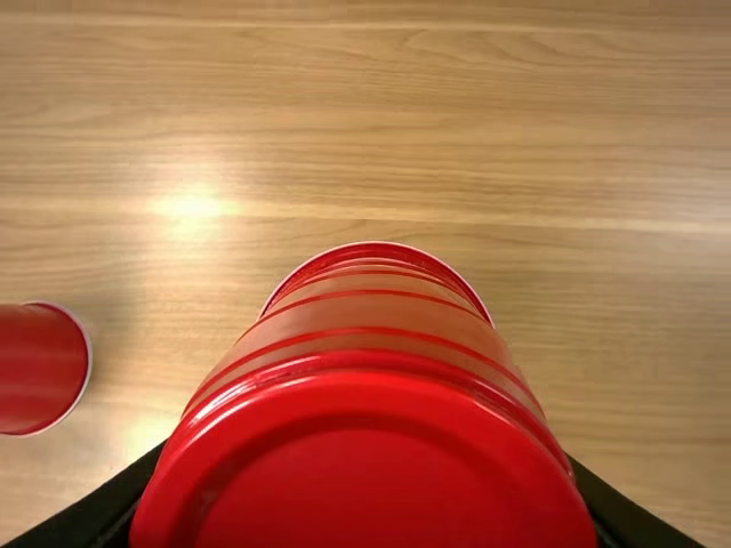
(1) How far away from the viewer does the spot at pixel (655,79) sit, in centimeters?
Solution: Roughly 36.1 cm.
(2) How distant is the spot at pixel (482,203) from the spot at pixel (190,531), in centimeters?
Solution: Roughly 31.7 cm.
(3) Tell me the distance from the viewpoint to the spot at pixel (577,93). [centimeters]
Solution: Roughly 36.0 cm.
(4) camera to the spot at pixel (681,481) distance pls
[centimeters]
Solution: Roughly 29.1 cm.
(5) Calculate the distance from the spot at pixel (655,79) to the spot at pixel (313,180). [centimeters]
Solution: Roughly 29.3 cm.
